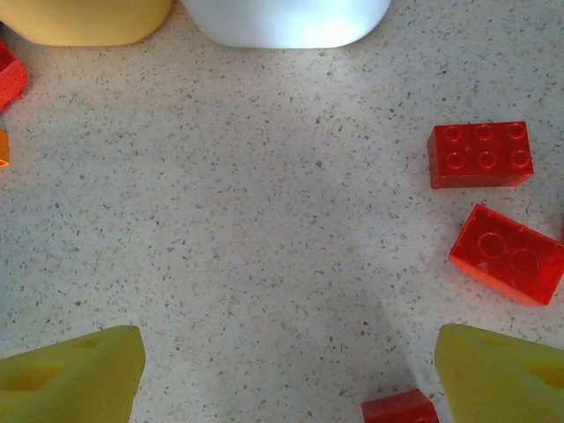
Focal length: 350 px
the point at 53,48 camera range: 29.0 cm
the point at 343,193 distance to camera: 21.4 cm
the point at 404,359 distance from lens: 18.4 cm
the point at 363,394 depth (from camera): 18.3 cm
camera range gap the point at 122,75 over the point at 345,114: 4.1 cm
the point at 256,263 camera range: 21.1 cm
distance the point at 122,75 to the point at 404,359: 28.0 cm
